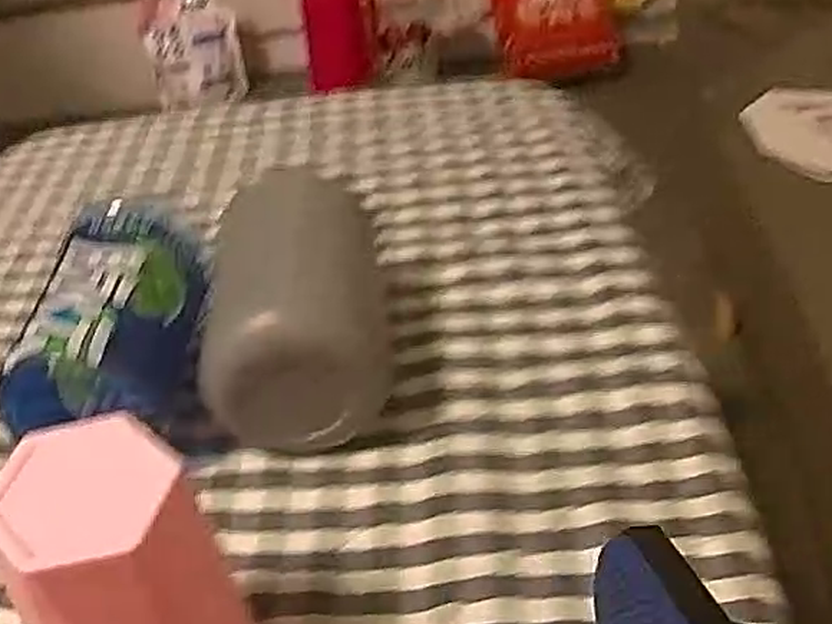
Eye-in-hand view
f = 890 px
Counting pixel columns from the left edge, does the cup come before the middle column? yes
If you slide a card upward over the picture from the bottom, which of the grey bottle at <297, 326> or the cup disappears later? the grey bottle
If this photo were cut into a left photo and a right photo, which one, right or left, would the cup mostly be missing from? right
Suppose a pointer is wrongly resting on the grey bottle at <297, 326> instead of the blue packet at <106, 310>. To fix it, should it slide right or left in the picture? left
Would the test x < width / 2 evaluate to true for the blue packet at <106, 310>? yes
